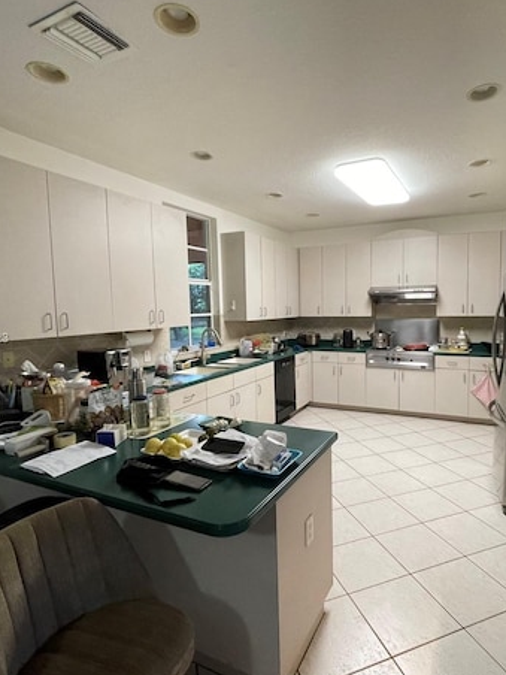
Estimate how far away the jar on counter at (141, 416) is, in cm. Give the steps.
Endpoints: (139, 397), (140, 435)
Real span ≈ 18.0 cm
Span in the image = √((140 - 139)² + (435 - 397)²) = 38 px
Focal length ≈ 360 px
Depth = focal length × real span / span in the image = 360 × 18.0 / 38 = 170.5 cm
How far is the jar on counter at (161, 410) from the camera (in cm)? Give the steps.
Endpoints: (159, 388), (163, 428)
Real span ≈ 20.6 cm
Span in the image = √((163 - 159)² + (428 - 388)²) = 40 px
Depth = focal length × real span / span in the image = 360 × 20.6 / 40 = 185.4 cm
